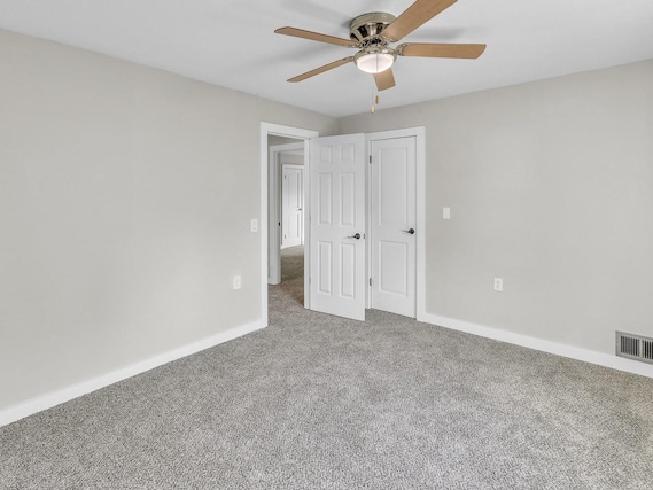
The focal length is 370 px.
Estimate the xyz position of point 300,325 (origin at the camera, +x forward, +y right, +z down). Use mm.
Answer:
(3844, -275, 841)

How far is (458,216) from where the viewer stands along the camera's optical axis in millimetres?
3634

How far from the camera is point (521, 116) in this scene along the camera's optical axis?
3.19 meters

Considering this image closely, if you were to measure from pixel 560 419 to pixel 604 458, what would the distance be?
339 millimetres

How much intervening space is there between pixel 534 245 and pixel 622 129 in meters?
1.06

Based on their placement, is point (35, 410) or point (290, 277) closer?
point (35, 410)

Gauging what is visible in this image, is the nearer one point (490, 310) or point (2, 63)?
point (2, 63)

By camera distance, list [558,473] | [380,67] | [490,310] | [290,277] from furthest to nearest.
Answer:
[290,277] > [490,310] > [380,67] > [558,473]

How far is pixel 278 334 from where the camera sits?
3.59 meters

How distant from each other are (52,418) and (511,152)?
3941 mm

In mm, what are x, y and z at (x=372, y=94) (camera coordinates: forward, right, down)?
(3495, 438, -1430)

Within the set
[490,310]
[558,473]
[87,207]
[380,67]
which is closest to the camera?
[558,473]

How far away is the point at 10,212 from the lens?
2.18m

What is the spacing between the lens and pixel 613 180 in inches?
110

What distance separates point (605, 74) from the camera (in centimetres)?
279

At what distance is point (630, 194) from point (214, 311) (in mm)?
3484

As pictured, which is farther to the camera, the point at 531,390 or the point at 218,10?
the point at 531,390

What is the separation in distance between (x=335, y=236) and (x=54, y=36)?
2842mm

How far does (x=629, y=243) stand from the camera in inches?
108

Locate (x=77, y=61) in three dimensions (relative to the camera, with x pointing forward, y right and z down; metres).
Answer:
(2.43, -1.63, -1.20)

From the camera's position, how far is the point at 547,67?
2788 mm

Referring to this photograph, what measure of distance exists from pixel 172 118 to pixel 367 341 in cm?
254

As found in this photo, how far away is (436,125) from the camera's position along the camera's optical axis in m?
3.70
